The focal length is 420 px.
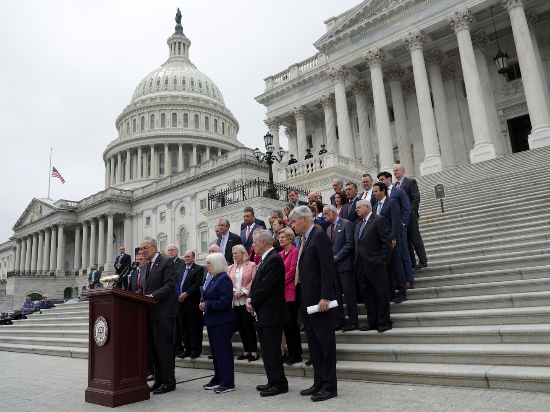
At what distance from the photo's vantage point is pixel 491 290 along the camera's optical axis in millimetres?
7484

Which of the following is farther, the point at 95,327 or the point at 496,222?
the point at 496,222

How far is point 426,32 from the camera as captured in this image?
91.5ft

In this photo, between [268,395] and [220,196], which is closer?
[268,395]

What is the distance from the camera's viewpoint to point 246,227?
10.6 m

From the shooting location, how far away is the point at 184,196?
54562mm

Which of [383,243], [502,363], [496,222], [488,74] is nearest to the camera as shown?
[502,363]

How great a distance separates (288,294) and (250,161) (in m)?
41.7

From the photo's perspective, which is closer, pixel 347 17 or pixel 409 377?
pixel 409 377

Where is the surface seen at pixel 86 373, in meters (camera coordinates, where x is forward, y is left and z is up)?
(8.61, 3.83, -3.41)

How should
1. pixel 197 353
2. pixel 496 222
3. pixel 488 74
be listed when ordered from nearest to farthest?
pixel 197 353 → pixel 496 222 → pixel 488 74

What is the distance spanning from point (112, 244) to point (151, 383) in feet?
199

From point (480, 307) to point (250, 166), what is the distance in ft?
138

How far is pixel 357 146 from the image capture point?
36.8m

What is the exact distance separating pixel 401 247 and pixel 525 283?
7.29 ft

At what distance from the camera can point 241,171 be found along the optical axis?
1893 inches

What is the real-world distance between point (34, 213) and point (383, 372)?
83836mm

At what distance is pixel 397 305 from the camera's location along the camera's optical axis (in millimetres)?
7996

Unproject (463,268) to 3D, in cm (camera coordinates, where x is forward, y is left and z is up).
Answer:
(884, -392, -130)

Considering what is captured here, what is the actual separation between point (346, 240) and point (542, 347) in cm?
334

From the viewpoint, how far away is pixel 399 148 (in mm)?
32031

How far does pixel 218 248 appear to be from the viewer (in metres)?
8.05

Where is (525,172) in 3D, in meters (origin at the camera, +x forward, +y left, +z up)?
(16.47, -9.74, 1.30)
